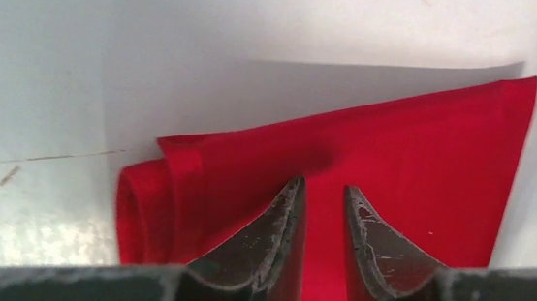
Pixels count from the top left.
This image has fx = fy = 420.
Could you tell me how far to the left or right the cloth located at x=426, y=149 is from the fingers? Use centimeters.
5.1 to the right

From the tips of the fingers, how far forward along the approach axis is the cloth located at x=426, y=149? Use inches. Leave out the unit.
1.9

